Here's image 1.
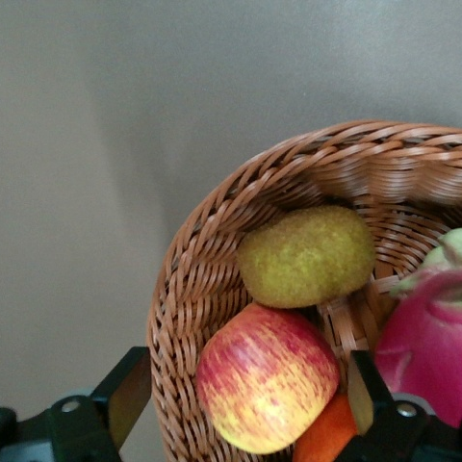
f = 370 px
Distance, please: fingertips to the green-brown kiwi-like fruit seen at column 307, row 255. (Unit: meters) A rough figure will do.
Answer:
0.06 m
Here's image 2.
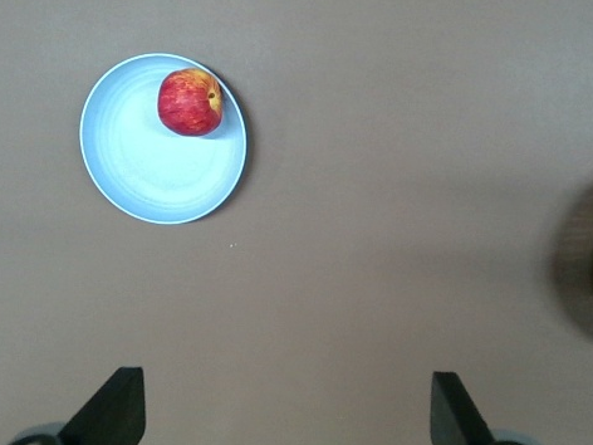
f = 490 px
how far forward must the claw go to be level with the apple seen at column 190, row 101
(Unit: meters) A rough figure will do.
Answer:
0.36 m
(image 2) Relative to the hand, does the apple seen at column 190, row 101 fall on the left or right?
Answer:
left
